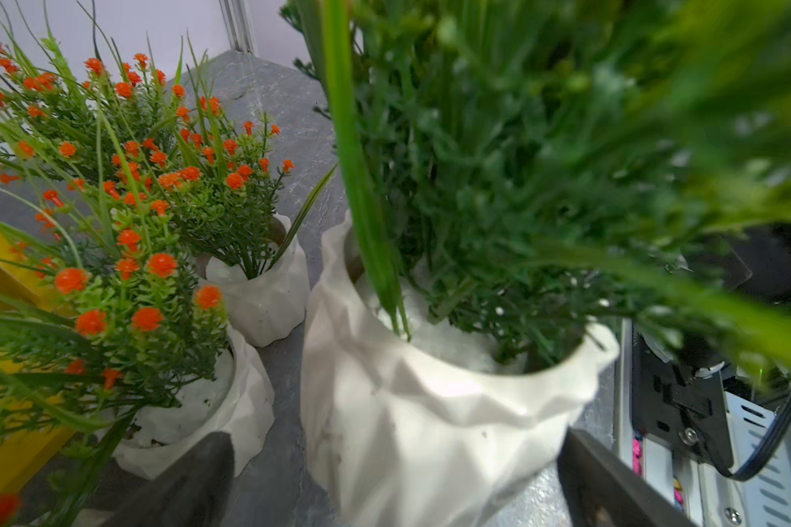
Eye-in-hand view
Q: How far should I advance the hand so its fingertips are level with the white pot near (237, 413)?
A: About 8.1 centimeters, forward only.
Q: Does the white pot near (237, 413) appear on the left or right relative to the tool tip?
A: It's left for the white pot near (237, 413).
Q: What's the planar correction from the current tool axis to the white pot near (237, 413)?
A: Go 9.2 centimeters to the left and 8.2 centimeters down.
